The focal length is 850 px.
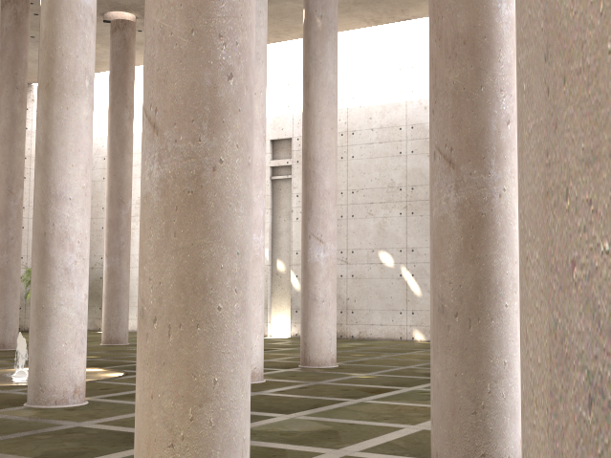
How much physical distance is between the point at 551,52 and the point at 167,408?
4837 mm

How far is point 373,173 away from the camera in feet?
97.1

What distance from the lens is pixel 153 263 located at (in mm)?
5839

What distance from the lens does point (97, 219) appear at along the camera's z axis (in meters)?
36.6

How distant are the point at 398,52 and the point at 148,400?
2508cm

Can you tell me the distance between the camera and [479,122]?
7276 mm

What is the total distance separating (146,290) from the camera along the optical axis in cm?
587

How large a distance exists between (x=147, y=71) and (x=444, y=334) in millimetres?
3317

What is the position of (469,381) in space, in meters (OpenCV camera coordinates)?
(1.39, 1.30, 7.13)

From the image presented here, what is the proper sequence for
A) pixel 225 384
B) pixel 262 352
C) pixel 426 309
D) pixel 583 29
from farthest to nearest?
pixel 426 309, pixel 262 352, pixel 225 384, pixel 583 29

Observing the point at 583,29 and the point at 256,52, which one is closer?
the point at 583,29

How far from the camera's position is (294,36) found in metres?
29.5

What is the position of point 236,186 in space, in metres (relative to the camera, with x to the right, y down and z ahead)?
(-0.48, -0.29, 5.93)

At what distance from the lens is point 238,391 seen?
587cm

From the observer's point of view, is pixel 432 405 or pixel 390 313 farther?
pixel 390 313

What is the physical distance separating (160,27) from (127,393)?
9.09 m

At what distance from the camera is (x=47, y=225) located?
12.4 meters

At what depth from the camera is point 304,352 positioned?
18.6 meters

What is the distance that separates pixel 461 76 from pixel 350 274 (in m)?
22.7

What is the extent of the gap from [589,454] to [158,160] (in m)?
4.98

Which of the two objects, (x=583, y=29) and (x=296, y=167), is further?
(x=296, y=167)

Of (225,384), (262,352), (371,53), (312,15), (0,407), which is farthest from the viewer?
(371,53)

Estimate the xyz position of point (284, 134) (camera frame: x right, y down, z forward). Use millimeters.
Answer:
(-776, -3535, 31732)
